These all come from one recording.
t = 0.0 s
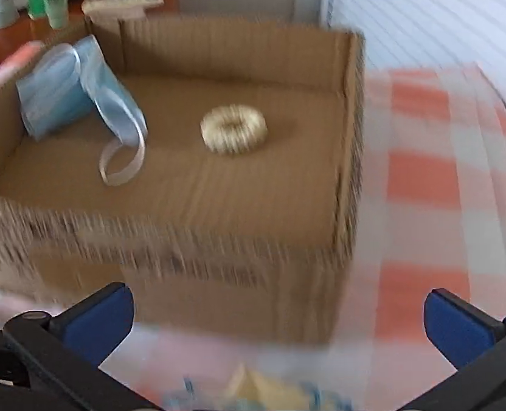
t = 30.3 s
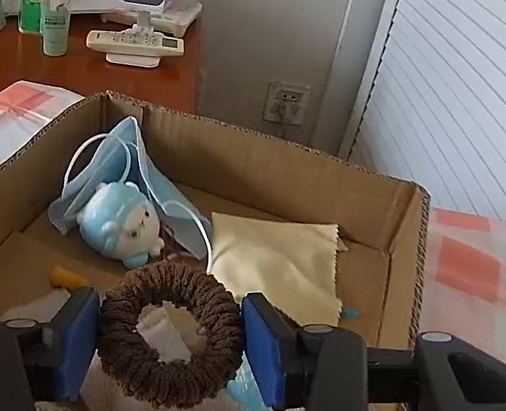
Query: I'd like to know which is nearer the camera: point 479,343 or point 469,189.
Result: point 479,343
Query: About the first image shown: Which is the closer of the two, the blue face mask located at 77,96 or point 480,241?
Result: point 480,241
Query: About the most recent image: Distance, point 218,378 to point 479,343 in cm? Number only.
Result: 29.3
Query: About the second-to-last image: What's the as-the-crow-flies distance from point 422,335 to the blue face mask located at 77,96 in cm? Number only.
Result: 29.6
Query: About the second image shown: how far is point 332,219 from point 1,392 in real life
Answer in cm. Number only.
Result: 34.8
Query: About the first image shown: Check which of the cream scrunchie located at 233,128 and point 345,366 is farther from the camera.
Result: cream scrunchie located at 233,128
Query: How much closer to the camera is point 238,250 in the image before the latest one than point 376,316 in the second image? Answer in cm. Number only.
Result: 17.2
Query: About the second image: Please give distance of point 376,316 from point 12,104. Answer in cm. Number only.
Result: 38.1
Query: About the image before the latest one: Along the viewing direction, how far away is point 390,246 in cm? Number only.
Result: 27.6
